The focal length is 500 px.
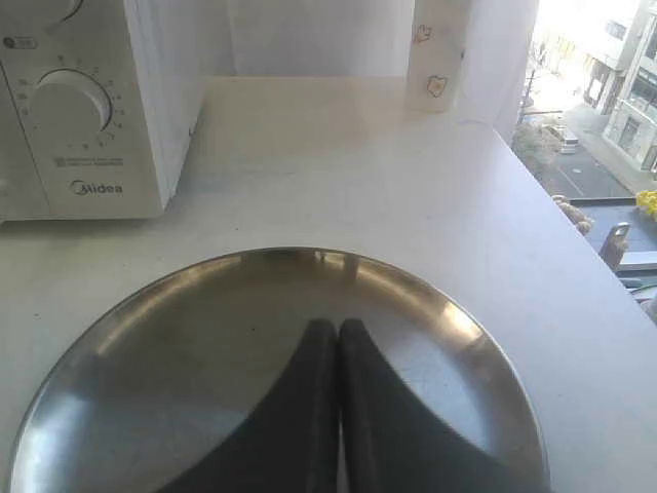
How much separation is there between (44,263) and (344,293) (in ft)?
0.742

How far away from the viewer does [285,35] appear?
0.741 metres

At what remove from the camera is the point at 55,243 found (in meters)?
0.402

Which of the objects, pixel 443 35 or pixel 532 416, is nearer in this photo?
pixel 532 416

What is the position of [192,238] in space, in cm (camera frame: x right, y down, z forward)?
(-11.1, 1.0, 41.6)

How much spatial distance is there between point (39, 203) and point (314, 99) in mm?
394

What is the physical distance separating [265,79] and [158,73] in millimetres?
363

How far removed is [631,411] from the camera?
0.977ft

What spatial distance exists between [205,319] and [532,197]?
0.336 metres

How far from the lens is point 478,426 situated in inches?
10.96

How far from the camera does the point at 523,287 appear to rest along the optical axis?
15.17 inches

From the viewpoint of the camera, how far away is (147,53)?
35.8 centimetres

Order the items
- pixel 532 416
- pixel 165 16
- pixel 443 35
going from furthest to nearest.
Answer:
pixel 443 35, pixel 165 16, pixel 532 416

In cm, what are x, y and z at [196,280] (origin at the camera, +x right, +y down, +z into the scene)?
(-9.2, 3.8, 35.5)

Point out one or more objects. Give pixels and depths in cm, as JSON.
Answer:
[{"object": "microwave", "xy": [93, 133], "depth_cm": 34.9}]

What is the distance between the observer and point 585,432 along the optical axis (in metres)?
0.285

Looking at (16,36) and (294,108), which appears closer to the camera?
(16,36)

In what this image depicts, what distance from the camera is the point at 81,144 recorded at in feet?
1.169
